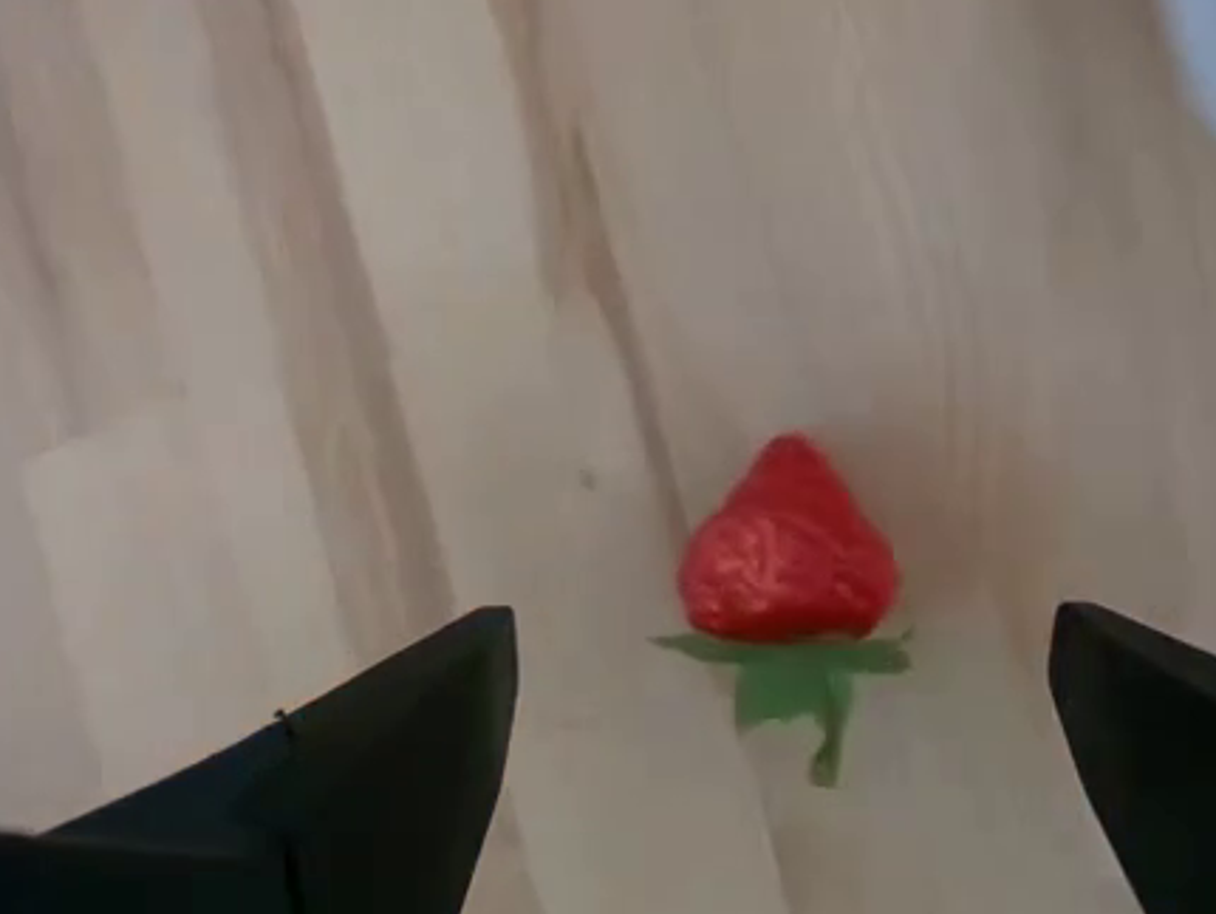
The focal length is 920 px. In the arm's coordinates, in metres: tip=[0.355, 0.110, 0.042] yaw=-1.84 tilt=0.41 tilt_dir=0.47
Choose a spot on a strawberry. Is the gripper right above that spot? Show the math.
Strawberry: at (787, 550)
Going straight down, the gripper lands at: (806, 613)
Error right in the image: about -0.002 m
Error up in the image: about 0.009 m
Image right, in the arm's axes = (cos(yaw), sin(yaw)) = (cos(-1.84), sin(-1.84)) = (-0.266, -0.964)
Image up, in the arm's axes = (-sin(yaw), cos(yaw)) = (0.964, -0.266)
Move = error right * image right + error up * image up = -0.002 * (-0.266, -0.964) + 0.009 * (0.964, -0.266) = (0.009, 0.000) m
New position = tip + move = (0.355, 0.110) + (0.009, 0.000) = (0.364, 0.110) m
Distance to move = sqrt(0.009^2 + 0.000^2) = 0.009 m
Lined up (within 0.02 m)? 0.009 < 0.02, so yes
